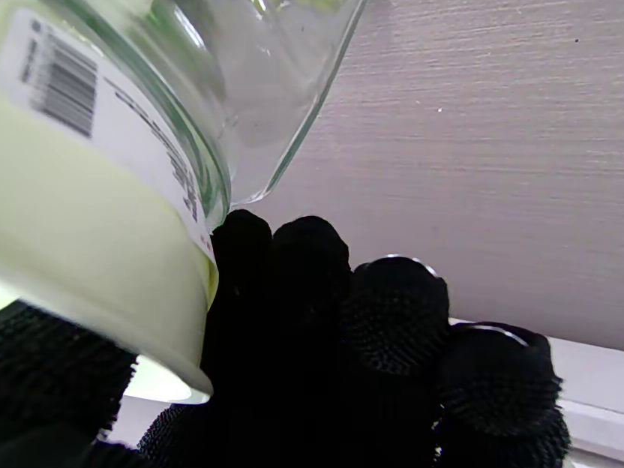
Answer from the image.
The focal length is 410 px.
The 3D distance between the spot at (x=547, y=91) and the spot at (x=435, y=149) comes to 6cm.
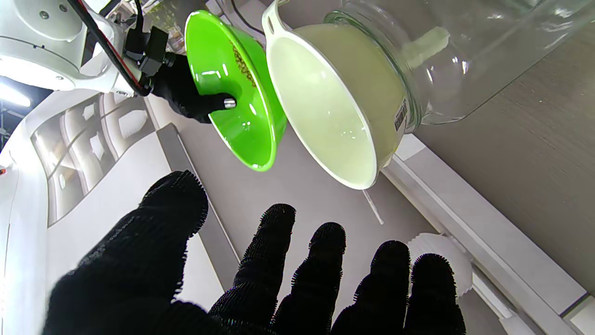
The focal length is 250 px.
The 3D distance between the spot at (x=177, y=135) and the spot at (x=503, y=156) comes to 63cm.
